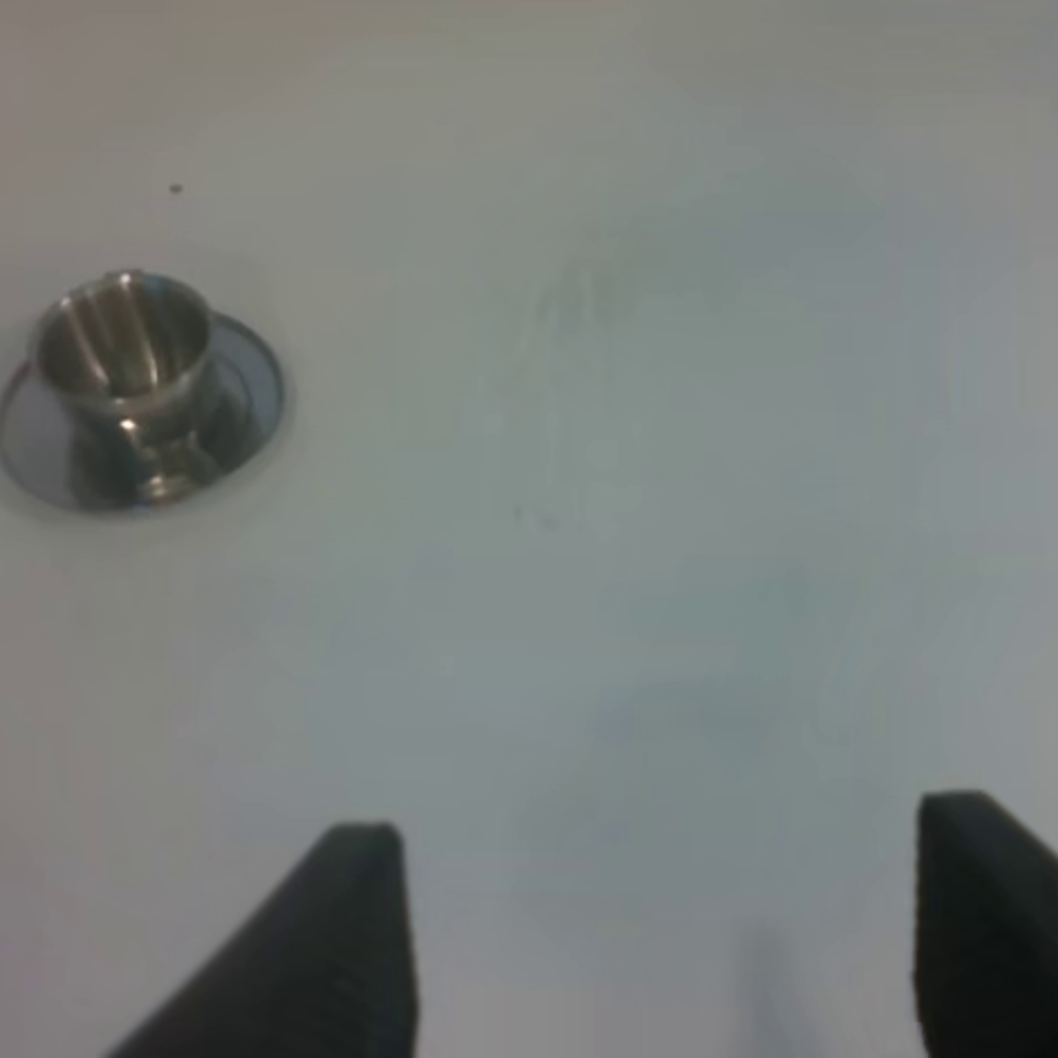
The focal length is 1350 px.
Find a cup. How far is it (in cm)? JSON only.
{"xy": [122, 357], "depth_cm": 44.5}
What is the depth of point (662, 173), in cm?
56.0
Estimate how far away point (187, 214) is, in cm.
53.3
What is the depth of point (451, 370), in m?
0.49
